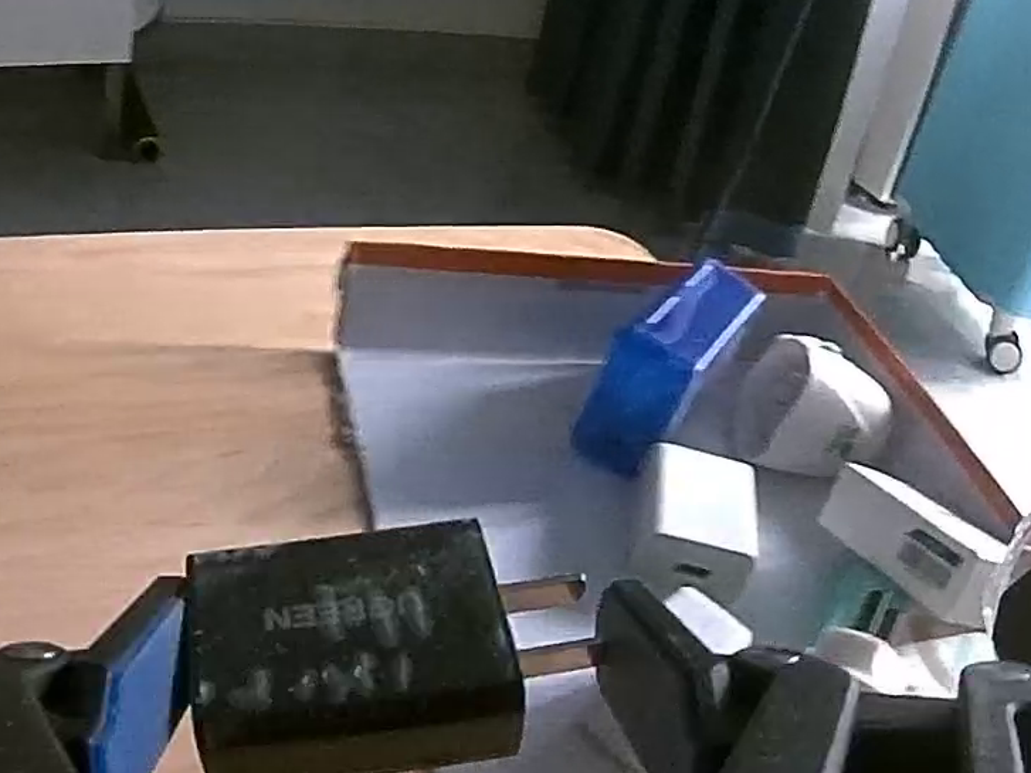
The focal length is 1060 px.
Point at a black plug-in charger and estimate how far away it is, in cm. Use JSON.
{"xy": [353, 654], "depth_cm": 13.1}
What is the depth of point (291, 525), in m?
0.348
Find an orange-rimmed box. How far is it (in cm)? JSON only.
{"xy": [633, 274], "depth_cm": 43.9}
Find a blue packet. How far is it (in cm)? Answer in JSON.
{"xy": [671, 366], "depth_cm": 36.3}
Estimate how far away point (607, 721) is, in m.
0.293
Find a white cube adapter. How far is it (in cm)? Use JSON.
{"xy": [706, 528], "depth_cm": 33.7}
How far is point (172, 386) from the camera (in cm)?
39.7
